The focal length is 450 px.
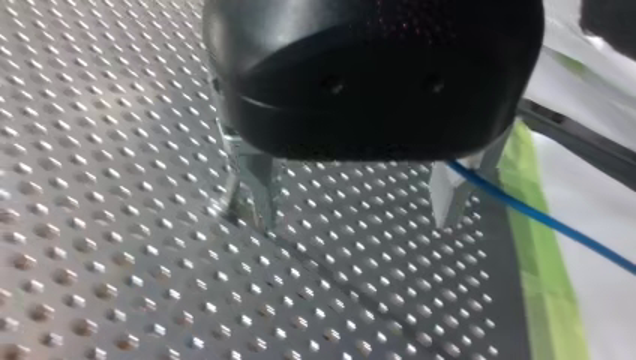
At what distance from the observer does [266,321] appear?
0.826 feet

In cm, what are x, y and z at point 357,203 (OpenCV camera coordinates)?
(2.6, 0.7, 33.8)

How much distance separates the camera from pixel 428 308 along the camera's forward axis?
0.986 feet

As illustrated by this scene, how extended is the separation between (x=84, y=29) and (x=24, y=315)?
226 millimetres

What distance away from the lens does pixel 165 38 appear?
0.373 metres

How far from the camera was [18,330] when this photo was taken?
0.204 m

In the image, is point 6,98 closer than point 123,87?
Yes

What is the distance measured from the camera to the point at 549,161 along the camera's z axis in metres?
0.483

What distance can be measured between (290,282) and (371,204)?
0.326 feet

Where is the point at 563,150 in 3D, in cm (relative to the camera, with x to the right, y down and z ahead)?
(26.4, -4.8, 50.3)

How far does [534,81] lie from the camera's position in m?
0.616

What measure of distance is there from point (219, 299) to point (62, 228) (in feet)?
0.296

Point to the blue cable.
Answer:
(557,225)

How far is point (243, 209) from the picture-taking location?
0.294 metres

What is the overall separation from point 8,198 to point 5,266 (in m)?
0.040

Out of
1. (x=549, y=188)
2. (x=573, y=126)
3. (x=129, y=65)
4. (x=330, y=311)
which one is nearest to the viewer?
(x=330, y=311)

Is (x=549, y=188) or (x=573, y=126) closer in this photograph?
(x=549, y=188)

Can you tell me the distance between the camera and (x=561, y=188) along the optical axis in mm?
463
